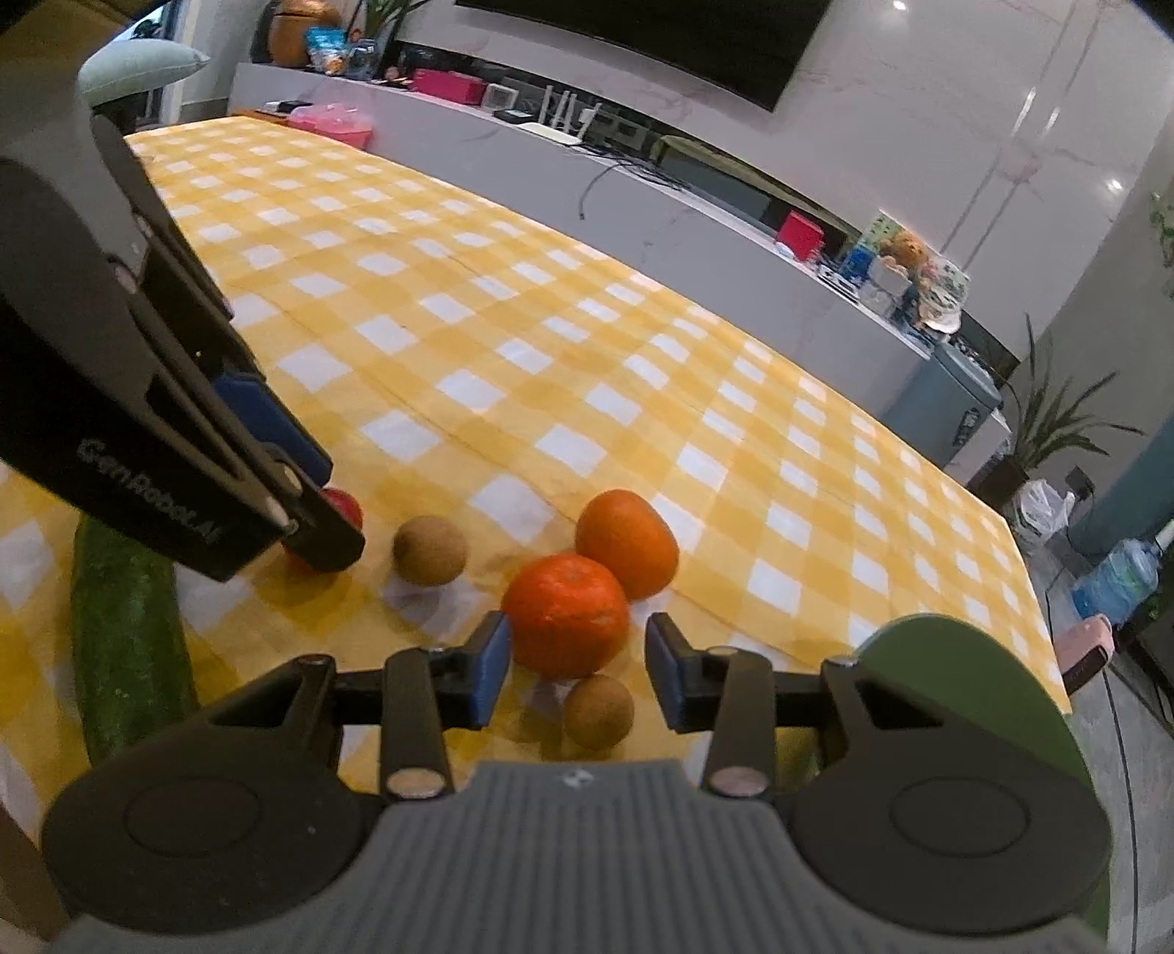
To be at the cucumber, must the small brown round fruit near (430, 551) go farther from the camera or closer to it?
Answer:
Closer
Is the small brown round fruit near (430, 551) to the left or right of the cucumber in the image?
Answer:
Right
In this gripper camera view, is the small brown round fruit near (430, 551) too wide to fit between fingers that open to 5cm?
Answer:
No
